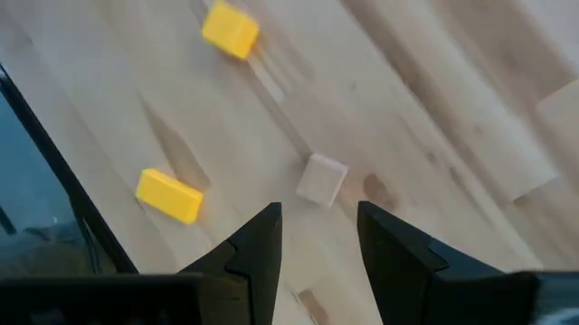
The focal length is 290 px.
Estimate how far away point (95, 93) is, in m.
0.30
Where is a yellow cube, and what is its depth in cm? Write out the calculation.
Pixel: (230, 27)
Edge pixels: (207, 17), (255, 41)
Size in pixels = √((255 - 207)² + (41 - 17)²) = 54 px
Real size ≈ 4.0 cm
Distance from the camera = focal length × real size / size in pixels = 290 × 4.0 / 54 = 21.5 cm
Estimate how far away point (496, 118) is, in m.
0.21
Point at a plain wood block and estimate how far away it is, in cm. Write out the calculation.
Pixel: (324, 174)
Edge pixels: (313, 200), (330, 158)
Size in pixels = √((330 - 313)² + (200 - 158)²) = 45 px
Real size ≈ 3.7 cm
Distance from the camera = focal length × real size / size in pixels = 290 × 3.7 / 45 = 23.8 cm
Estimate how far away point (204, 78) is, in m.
0.26
